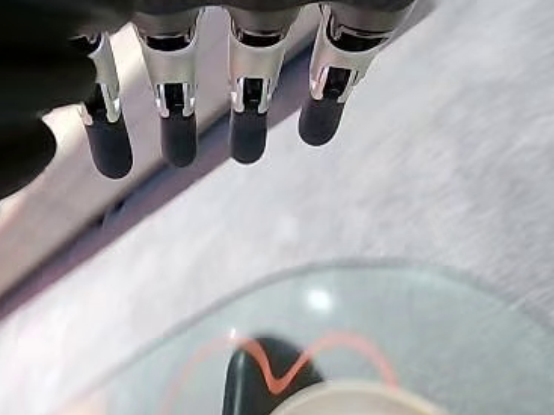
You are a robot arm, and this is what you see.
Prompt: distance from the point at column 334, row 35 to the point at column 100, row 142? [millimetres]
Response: 84

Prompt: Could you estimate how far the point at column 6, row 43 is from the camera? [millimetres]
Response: 55

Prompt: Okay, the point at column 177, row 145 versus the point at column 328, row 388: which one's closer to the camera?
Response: point at column 177, row 145

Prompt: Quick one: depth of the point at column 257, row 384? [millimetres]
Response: 431

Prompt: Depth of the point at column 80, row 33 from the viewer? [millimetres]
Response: 66

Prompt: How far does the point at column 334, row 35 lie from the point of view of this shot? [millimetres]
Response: 149

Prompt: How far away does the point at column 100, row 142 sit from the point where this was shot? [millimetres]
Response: 165

